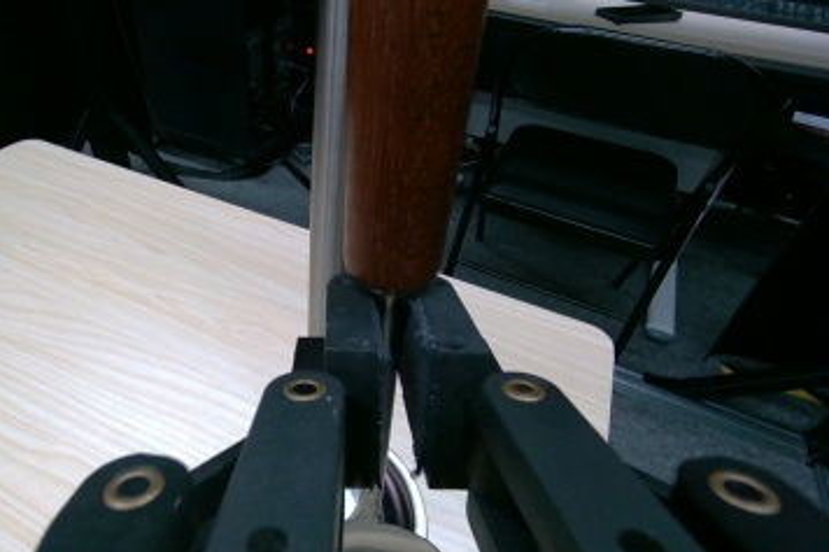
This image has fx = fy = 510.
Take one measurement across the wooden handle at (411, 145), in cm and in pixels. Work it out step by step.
Actual size ≈ 1.8 cm
Opposite edges: (348, 144), (462, 147)
Apparent size = √((462 - 348)² + (147 - 144)²) = 114 px
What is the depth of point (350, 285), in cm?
9.6
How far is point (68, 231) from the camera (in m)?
0.563
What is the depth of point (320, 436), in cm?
6.2
